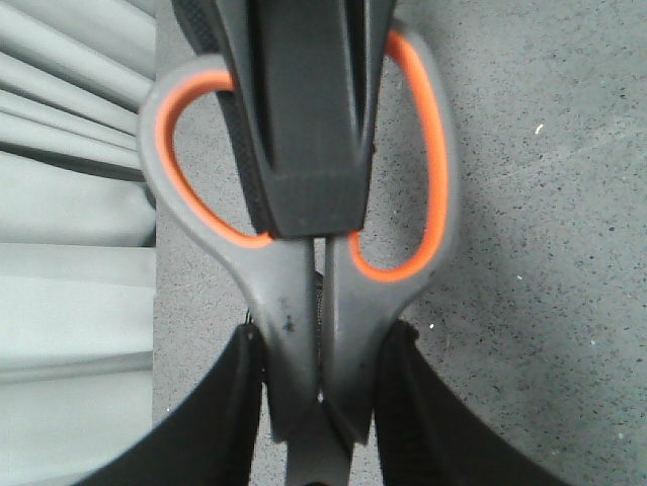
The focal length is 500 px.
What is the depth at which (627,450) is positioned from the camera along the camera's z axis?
12.48 inches

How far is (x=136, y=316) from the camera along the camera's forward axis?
57.9 centimetres

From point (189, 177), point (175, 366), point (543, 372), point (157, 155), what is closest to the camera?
point (157, 155)

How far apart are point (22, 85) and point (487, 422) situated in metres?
0.576

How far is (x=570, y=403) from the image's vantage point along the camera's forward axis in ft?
1.114

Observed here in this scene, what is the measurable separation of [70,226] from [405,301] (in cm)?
55.8

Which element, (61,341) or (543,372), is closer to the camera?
(543,372)

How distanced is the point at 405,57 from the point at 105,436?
523 millimetres

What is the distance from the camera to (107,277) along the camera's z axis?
1.810 ft

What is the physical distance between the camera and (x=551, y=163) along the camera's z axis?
1.238 ft

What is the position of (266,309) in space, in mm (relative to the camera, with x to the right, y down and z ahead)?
(-12, 14, 106)

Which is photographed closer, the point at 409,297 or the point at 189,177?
the point at 409,297

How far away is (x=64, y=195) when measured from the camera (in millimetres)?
574

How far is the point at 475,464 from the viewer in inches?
2.64

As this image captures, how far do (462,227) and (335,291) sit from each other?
1.058 ft

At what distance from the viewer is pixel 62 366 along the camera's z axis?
0.514m

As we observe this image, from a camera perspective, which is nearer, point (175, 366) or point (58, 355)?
point (58, 355)

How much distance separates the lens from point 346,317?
0.347ft

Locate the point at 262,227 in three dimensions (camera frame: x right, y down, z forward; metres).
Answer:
(-0.013, -0.003, 0.108)

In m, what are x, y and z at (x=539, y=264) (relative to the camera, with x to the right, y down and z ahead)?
(0.158, 0.016, 0.368)

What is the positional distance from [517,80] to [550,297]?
0.178 metres

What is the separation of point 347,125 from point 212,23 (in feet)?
0.109

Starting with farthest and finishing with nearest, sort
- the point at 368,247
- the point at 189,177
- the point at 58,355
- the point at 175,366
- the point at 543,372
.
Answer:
the point at 189,177, the point at 175,366, the point at 58,355, the point at 368,247, the point at 543,372
